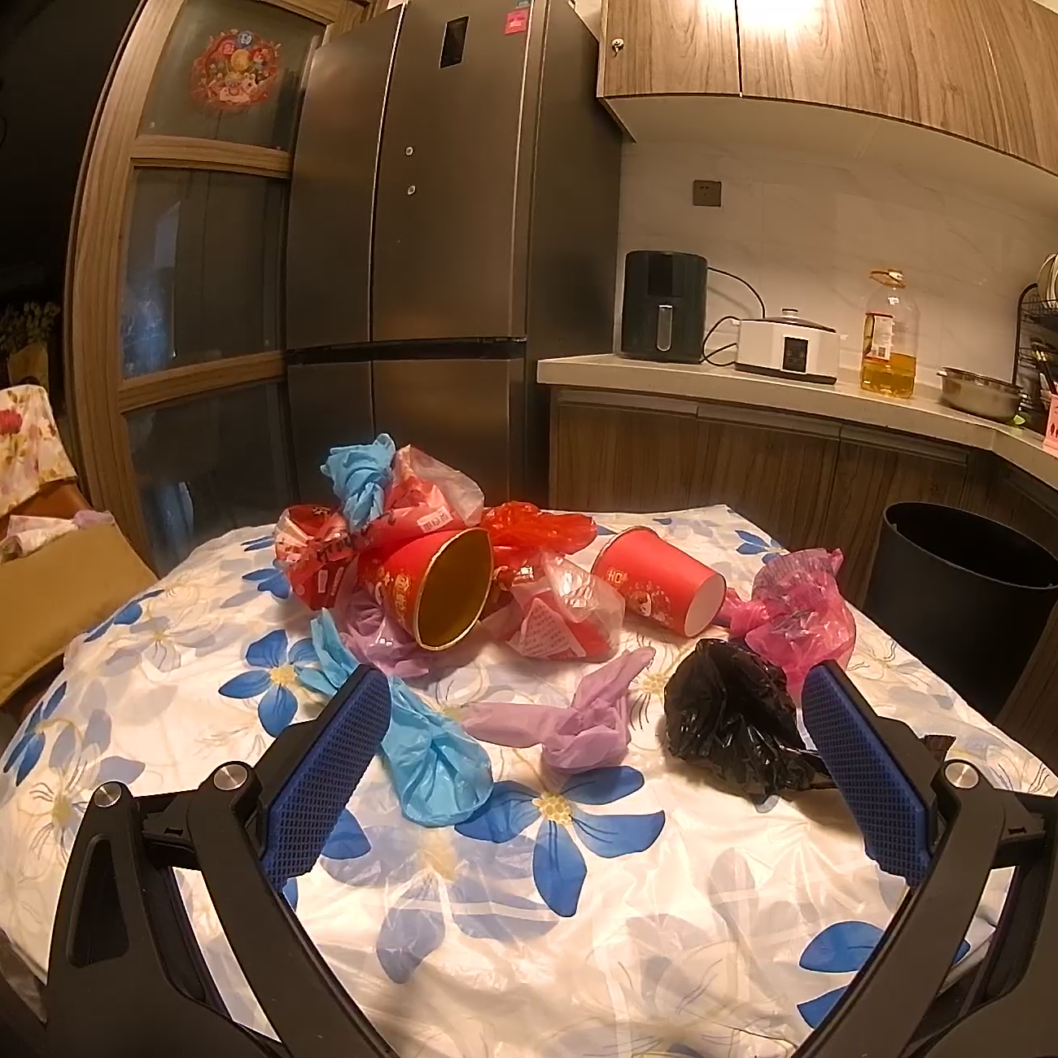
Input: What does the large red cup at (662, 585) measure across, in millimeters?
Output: Approximately 57 mm.
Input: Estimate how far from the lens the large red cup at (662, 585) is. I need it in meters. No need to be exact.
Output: Looks like 0.36 m.
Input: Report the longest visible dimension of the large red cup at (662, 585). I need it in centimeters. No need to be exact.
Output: Roughly 10 cm at its longest.
